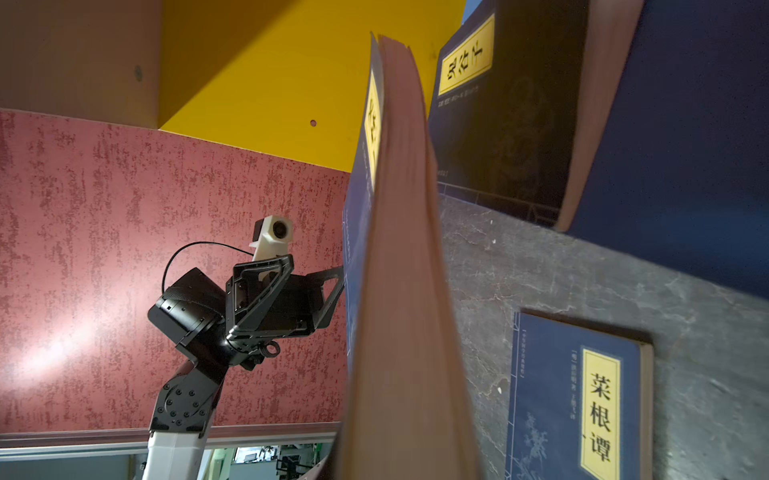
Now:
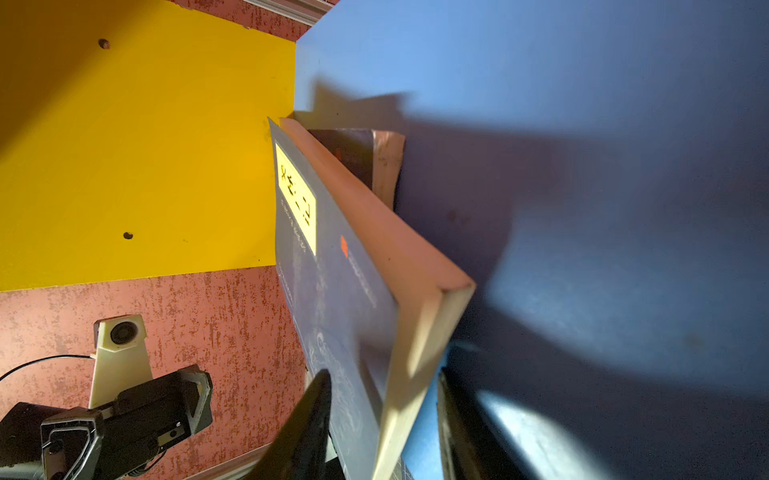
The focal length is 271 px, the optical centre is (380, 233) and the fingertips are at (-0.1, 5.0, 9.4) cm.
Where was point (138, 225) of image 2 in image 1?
[322, 115]
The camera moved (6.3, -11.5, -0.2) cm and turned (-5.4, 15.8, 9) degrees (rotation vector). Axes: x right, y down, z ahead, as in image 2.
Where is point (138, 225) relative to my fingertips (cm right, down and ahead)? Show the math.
Same point in image 1: (322, 115)
Lens distortion: small
With the camera's turn undone = (322, 115) rotated by (5.4, -15.8, -9) degrees = (207, 86)
Shift in y = 86 - 225 = -139 px
Pixels from centre = 86 - 233 = -147 px
Depth = (focal length * move down - pixels from centre * move ahead) / shift = (271 * (-11.5) - (-147) * (-0.2)) / (-139) = (-3116.5 - 29.4) / (-139) = -3145.9 / (-139) = 22.6 cm
Right of the camera = (x - centre x) * depth / focal length = (138 - 380) * 22.6 / 271 = -20.2 cm
Down from the camera = (y - centre y) * depth / focal length = (225 - 233) * 22.6 / 271 = -0.7 cm
Offset = (right, down, depth) - fingertips = (-20.2, -0.7, 22.6) - (-0.1, 5.0, 9.4) = (-20.1, -5.7, 13.2) cm
Would closing now pinch that exact spot? no
